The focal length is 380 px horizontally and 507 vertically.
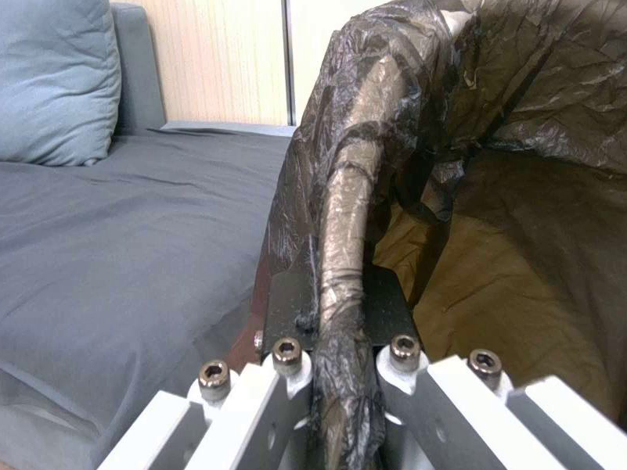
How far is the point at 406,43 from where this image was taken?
0.12m

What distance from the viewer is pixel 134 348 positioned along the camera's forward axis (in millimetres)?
411

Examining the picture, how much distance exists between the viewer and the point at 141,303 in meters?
0.46

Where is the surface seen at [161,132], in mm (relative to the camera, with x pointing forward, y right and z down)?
(1042, -423, -213)

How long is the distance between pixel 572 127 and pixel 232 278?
43.9 cm

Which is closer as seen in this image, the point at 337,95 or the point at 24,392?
the point at 337,95

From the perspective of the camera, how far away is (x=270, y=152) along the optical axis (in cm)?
88.0

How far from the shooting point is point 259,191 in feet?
2.38

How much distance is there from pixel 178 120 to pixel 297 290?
1.16 m

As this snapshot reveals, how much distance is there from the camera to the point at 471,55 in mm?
137

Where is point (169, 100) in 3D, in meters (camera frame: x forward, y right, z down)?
(1.154, -0.444, -0.310)

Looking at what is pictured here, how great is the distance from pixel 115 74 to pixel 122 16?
0.449 ft

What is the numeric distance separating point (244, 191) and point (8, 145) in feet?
2.14

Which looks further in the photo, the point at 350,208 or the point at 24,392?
the point at 24,392

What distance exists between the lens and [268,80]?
103.8 cm

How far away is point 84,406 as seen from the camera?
1.366 feet

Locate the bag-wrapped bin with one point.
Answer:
(532,184)

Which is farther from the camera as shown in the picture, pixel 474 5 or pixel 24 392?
pixel 24 392
